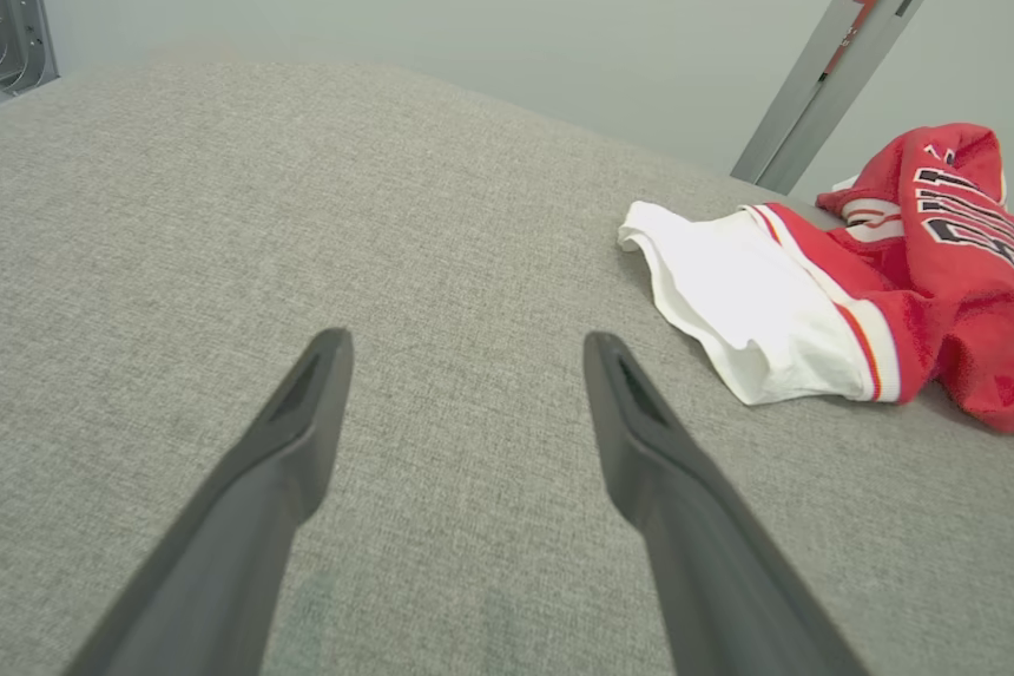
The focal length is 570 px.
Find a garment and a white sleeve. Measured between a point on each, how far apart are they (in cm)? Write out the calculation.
Garment: at (945, 293), depth: about 22.3 cm
White sleeve: at (739, 299), depth: about 23.8 cm
Difference in the image plane: about 7.8 cm
Depth difference = 23.8 - 22.3 = 1.5 cm
Straight-line distance = sqrt(difference in the image plane^2 + depth difference^2) = sqrt(7.8^2 + 1.5^2) = 7.9 cm
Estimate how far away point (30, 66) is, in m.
0.81
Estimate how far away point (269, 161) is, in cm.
27.7
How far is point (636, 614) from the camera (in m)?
0.16
